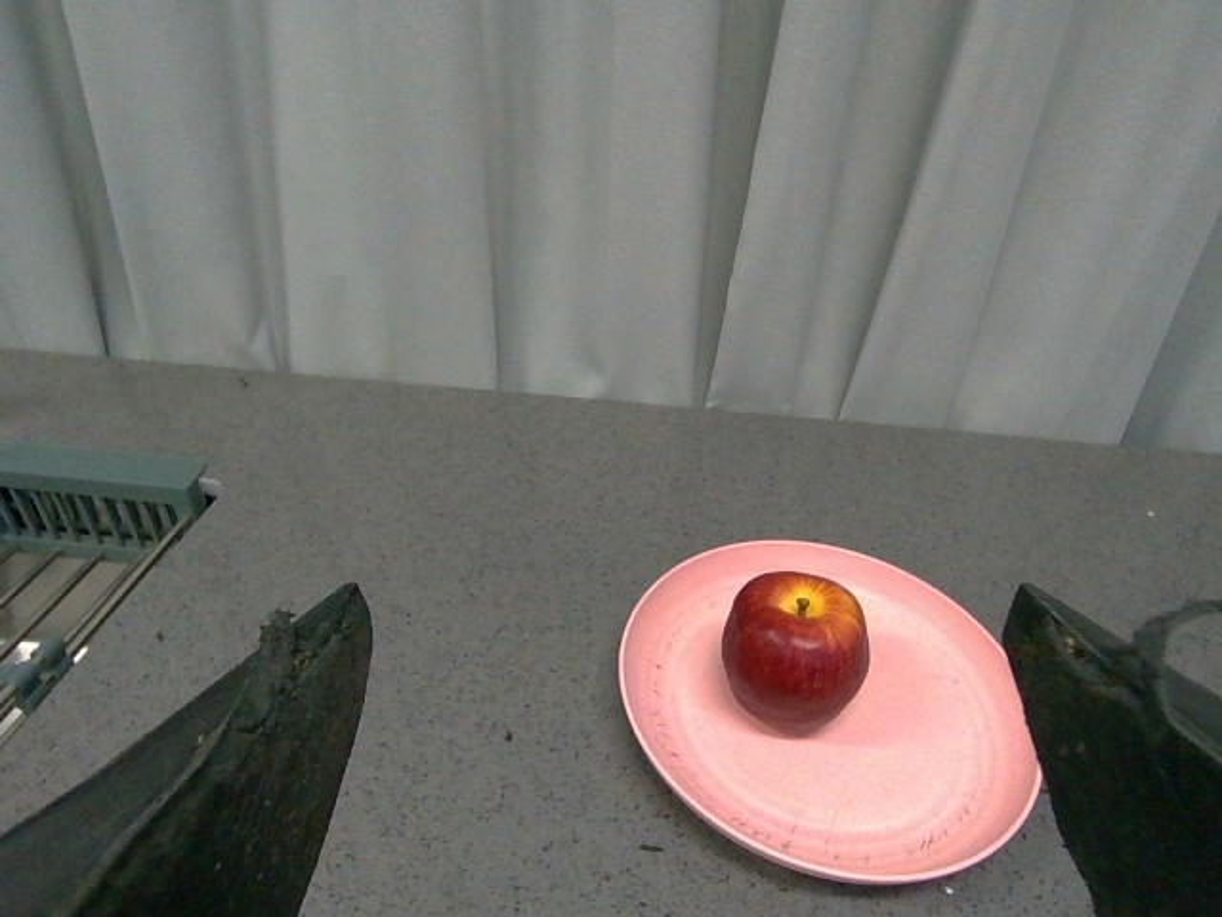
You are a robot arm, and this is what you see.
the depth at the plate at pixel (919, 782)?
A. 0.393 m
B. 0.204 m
A
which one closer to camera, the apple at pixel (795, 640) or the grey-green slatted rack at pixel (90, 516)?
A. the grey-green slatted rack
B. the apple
B
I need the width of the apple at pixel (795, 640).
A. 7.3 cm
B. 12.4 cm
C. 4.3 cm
A
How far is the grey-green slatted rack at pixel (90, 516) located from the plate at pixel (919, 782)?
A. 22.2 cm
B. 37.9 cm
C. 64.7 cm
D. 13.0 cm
C
